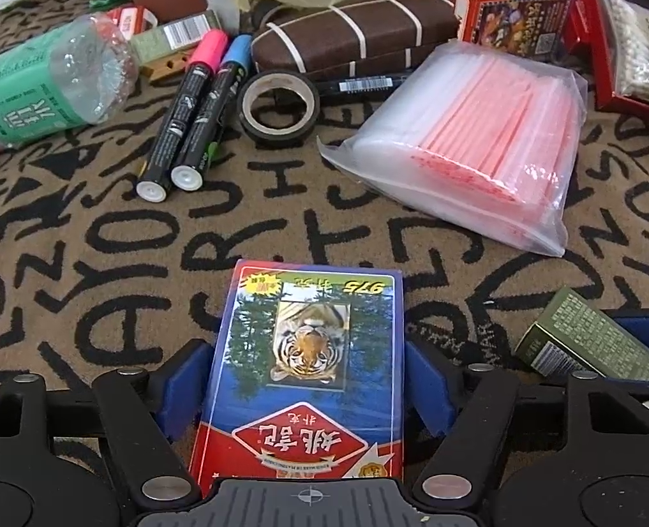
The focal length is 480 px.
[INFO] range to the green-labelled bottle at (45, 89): 22 centimetres
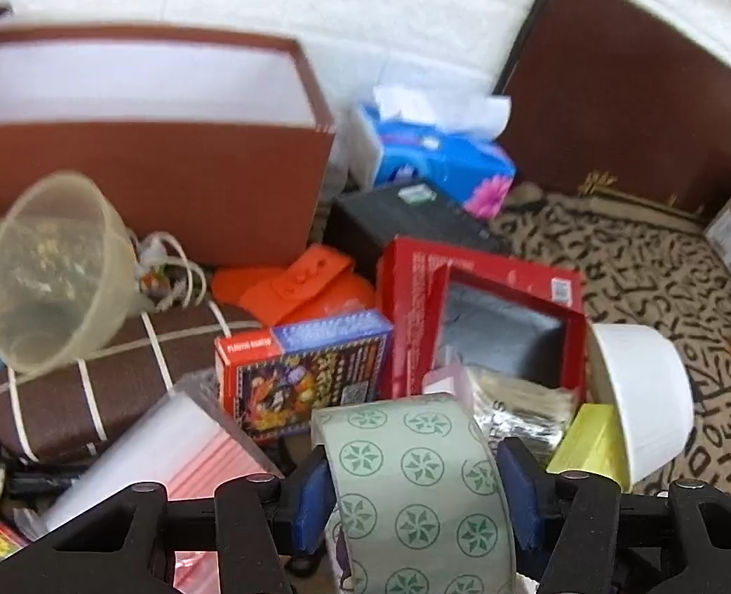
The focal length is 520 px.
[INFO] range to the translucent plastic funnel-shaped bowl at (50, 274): 24 centimetres
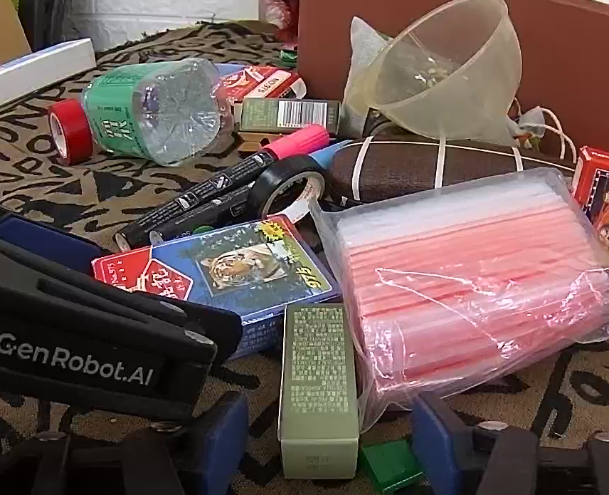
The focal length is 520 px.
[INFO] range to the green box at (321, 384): 16 centimetres
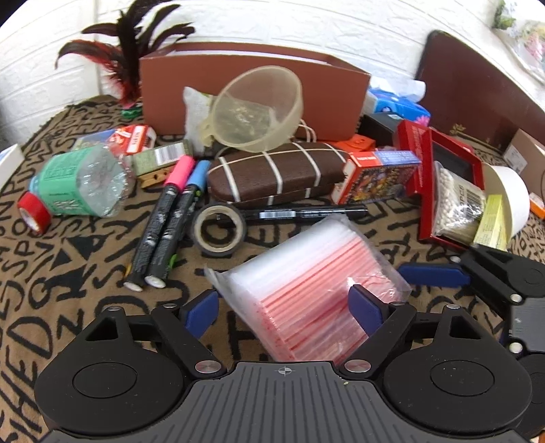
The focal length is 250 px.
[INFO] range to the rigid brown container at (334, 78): 26 centimetres
